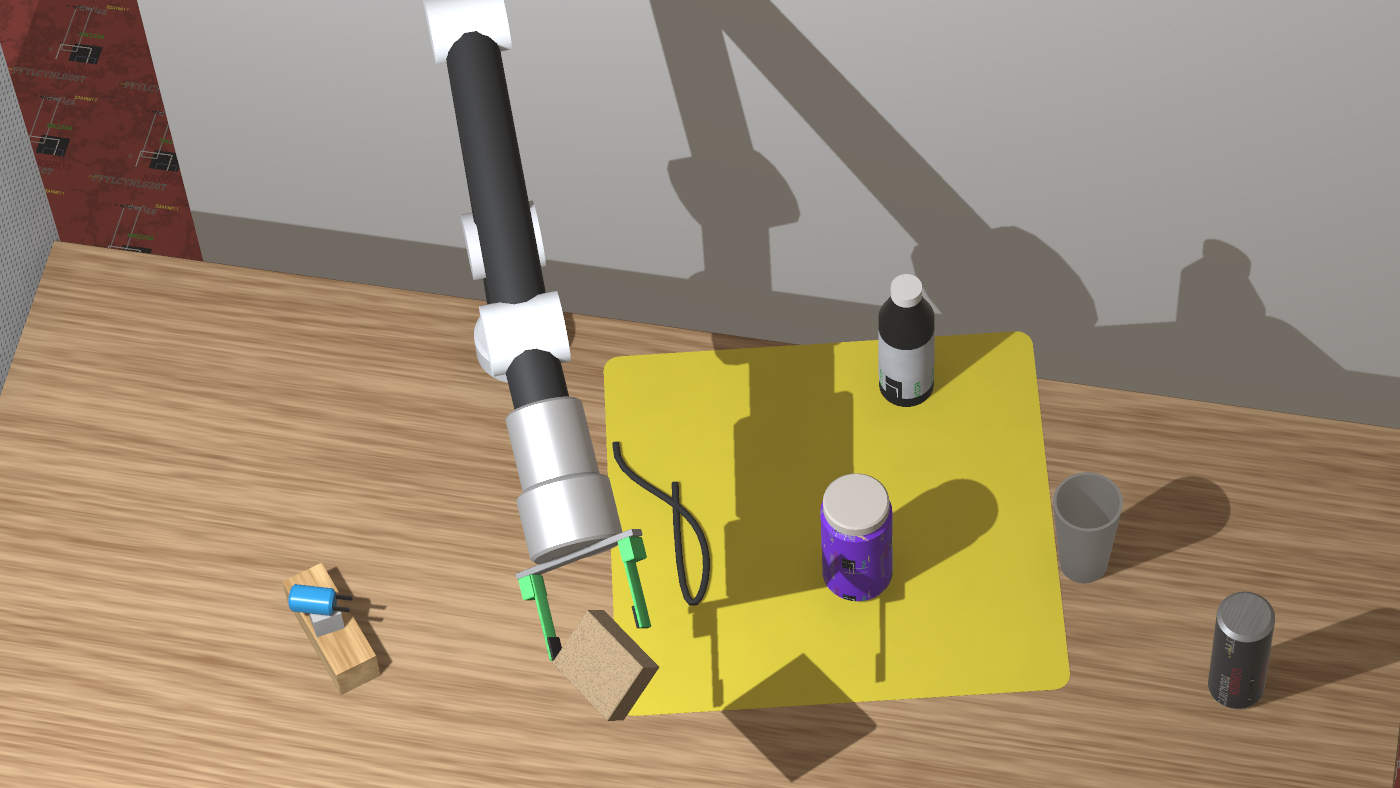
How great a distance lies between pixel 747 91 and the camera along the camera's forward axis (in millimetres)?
4251

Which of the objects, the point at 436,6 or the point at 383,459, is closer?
the point at 436,6

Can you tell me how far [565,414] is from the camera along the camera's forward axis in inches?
138.36

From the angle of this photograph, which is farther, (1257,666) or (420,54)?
(420,54)

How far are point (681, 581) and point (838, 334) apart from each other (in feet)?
2.720

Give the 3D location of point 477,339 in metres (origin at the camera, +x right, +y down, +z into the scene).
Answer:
(-0.221, -0.054, 3.964)

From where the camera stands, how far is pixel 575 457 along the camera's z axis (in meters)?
3.506

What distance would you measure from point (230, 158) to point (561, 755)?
42.76 inches

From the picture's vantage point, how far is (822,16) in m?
4.119

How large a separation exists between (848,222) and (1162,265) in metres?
0.348

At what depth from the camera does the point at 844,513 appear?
12.193 ft

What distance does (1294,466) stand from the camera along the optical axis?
388.2 cm

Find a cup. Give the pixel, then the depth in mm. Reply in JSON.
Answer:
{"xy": [1086, 524], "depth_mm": 3817}

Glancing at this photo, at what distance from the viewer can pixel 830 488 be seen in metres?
3.732

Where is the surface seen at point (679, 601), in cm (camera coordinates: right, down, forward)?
(-2.0, 19.9, 382.8)

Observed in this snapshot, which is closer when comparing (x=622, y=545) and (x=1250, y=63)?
(x=622, y=545)

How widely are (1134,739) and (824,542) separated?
342mm

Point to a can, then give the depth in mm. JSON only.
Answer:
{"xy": [1241, 650], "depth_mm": 3643}

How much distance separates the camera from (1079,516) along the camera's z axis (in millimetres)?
3806
